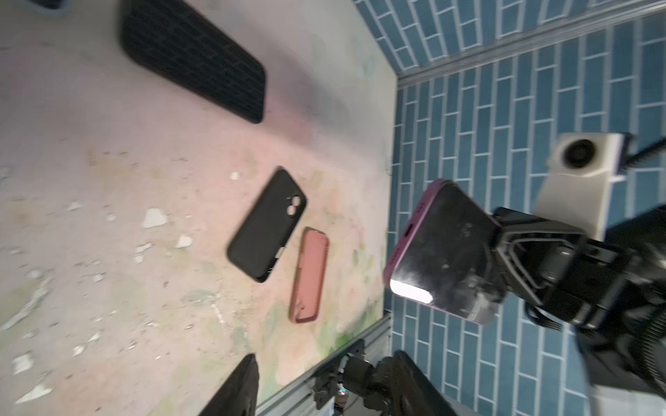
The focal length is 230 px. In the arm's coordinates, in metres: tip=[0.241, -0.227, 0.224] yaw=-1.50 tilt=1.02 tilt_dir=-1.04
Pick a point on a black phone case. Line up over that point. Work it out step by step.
Black phone case: at (260, 239)
Going straight down, the gripper lands at: (128, 277)
Error right in the image ~ 0.148 m
Error up in the image ~ 0.018 m
Image right, in the arm's axes = (cos(yaw), sin(yaw)) = (cos(-1.50), sin(-1.50)) = (0.071, -0.997)
Image up, in the arm's axes = (-sin(yaw), cos(yaw)) = (0.997, 0.071)
Move = error right * image right + error up * image up = 0.148 * (0.071, -0.997) + 0.018 * (0.997, 0.071) = (0.028, -0.146) m
New position = tip + move = (0.241, -0.227) + (0.028, -0.146) = (0.269, -0.373) m
Distance to move = sqrt(0.028**2 + (-0.146)**2) = 0.149 m
Lined up before the move (within 0.02 m)? 0.149 >= 0.02, so no
